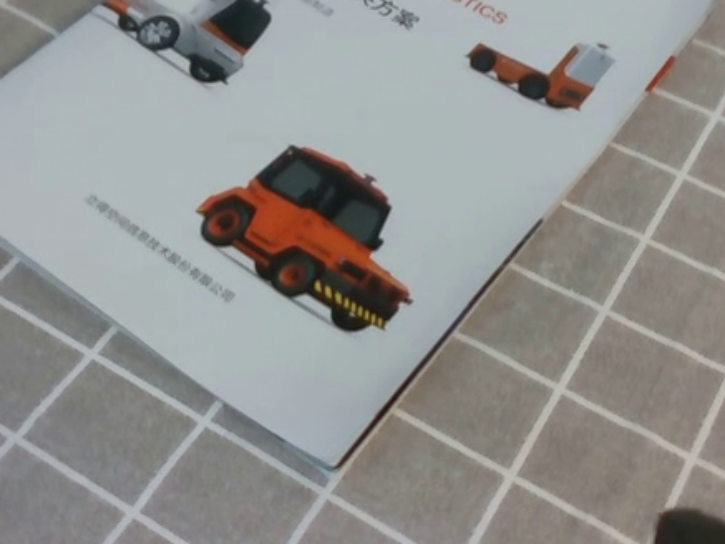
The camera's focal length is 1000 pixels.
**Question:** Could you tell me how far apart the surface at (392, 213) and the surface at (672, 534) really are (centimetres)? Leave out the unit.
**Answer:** 28.3

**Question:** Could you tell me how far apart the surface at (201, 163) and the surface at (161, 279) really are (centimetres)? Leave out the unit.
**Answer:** 5.6

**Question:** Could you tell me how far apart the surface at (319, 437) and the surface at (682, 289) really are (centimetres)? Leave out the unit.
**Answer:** 15.0

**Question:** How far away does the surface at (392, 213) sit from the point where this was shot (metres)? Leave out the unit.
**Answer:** 0.388

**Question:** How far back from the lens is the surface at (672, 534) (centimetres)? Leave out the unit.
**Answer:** 11.1

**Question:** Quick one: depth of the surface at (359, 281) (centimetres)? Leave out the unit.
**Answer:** 36.9

